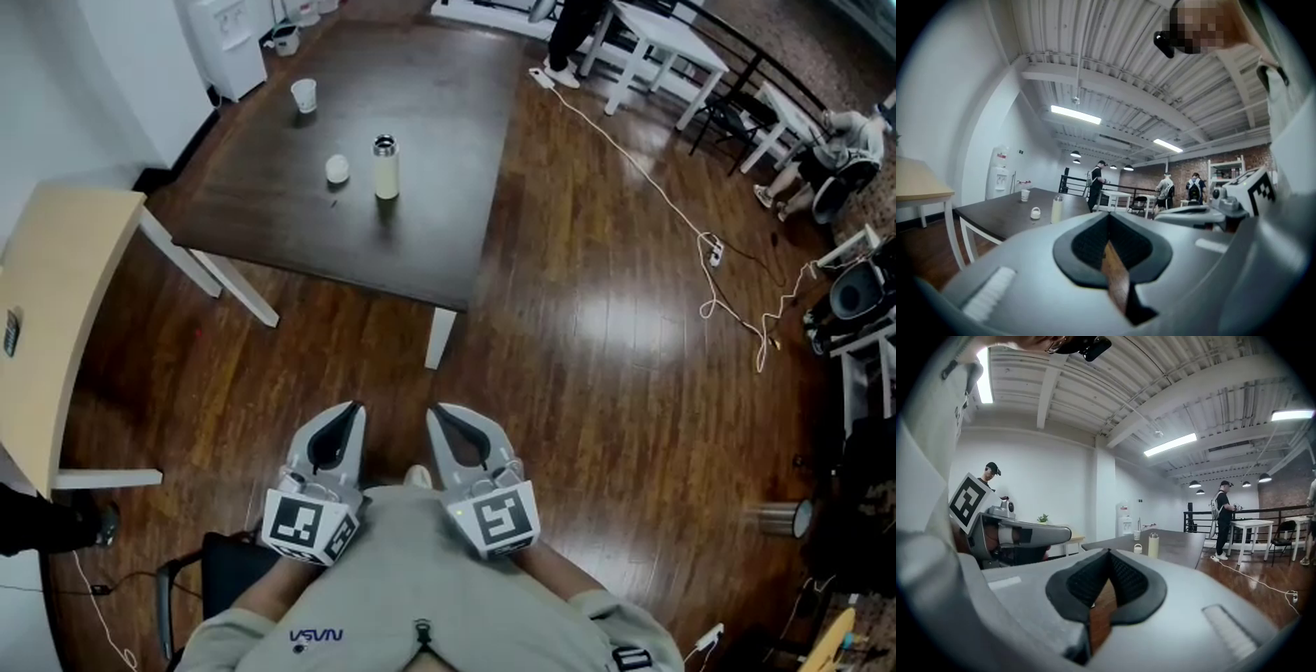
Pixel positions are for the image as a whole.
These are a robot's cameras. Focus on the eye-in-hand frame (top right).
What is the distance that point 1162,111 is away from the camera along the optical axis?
175.8 centimetres

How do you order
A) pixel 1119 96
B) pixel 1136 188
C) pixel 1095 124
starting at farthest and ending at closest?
pixel 1136 188
pixel 1095 124
pixel 1119 96

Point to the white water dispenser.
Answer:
[999,174]

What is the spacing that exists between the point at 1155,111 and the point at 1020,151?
3.491 metres

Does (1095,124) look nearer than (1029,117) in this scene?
No

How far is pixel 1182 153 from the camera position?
3464 mm

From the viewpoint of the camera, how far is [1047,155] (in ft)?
13.904

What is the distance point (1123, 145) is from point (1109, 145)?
58.9cm

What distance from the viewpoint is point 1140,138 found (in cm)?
367.2

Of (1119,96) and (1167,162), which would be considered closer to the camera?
(1119,96)

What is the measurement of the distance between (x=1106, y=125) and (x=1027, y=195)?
3159 mm

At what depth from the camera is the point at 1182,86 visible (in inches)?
50.70

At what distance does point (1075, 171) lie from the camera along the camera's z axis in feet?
18.204

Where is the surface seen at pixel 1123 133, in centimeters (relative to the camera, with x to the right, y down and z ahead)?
(59.8, -112.1, 347.5)

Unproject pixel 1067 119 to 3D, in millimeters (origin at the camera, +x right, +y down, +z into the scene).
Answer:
(-1307, -1483, 2995)

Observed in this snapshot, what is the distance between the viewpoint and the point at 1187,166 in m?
3.162

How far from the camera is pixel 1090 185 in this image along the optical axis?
2663mm

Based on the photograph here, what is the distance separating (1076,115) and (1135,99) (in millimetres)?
1261
